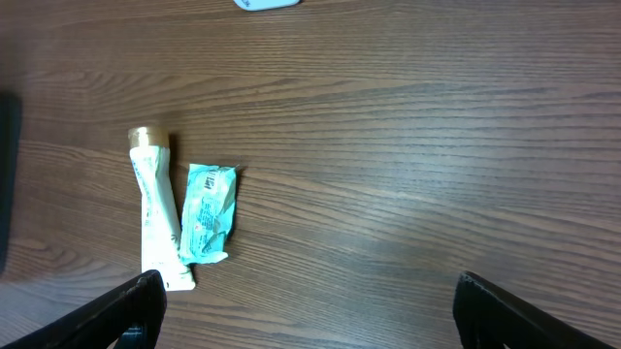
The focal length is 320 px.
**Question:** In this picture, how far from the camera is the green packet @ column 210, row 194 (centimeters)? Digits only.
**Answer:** 36.5

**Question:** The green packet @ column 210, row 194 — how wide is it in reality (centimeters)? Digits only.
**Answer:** 6.0

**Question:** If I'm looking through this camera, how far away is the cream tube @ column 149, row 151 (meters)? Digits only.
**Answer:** 0.390

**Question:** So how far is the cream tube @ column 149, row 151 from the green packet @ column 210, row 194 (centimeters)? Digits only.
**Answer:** 10.0

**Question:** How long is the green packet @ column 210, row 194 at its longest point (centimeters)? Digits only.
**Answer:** 11.7

